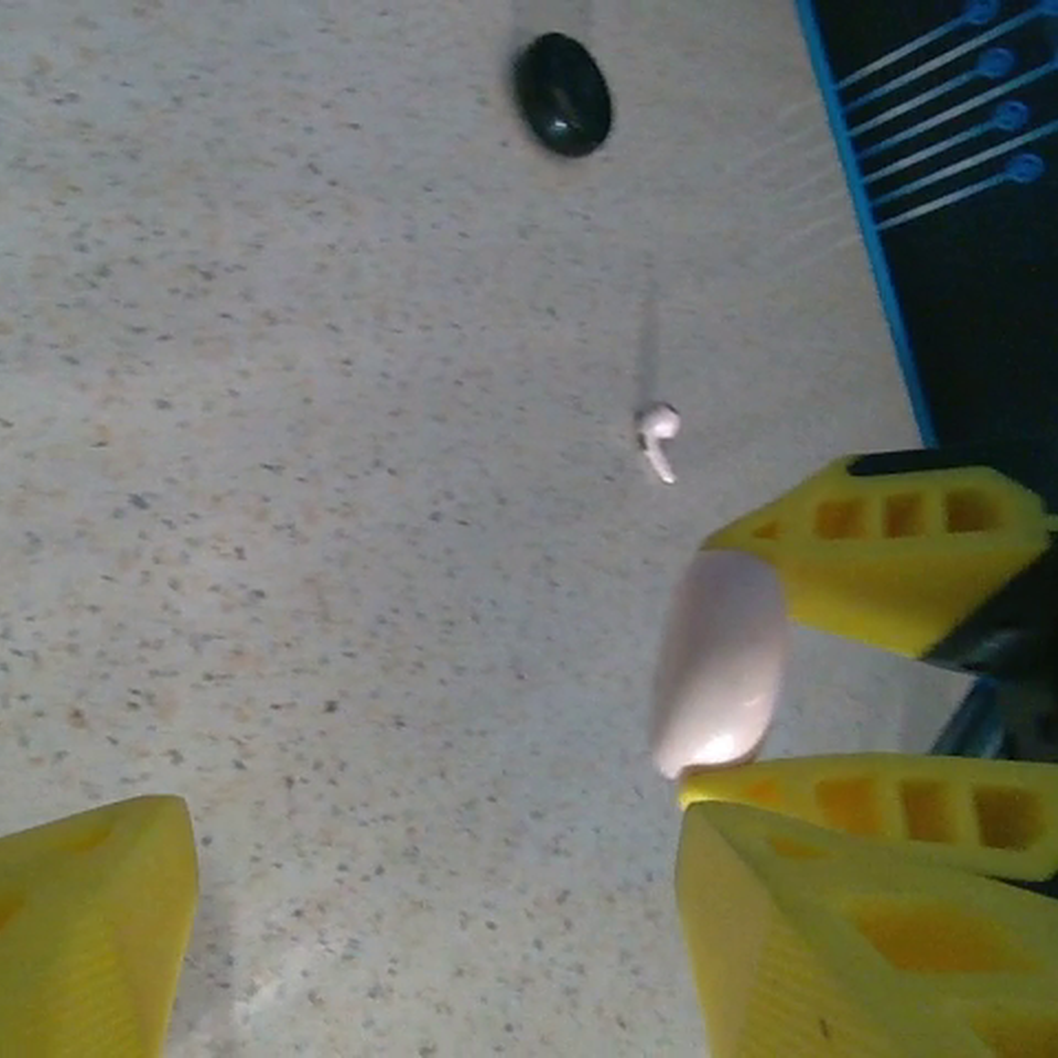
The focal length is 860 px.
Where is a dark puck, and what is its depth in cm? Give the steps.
Pixel: (563, 93)
Opposite edges: (536, 41), (591, 151)
Apparent size = sqrt((591 - 536)^2 + (151 - 41)^2) = 123 px
True size ≈ 4.7 cm
Depth = focal length * true size / apparent size = 860 * 4.7 / 123 = 32.9 cm
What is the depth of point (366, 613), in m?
0.247
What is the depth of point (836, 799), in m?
0.156
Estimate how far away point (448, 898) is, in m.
0.247
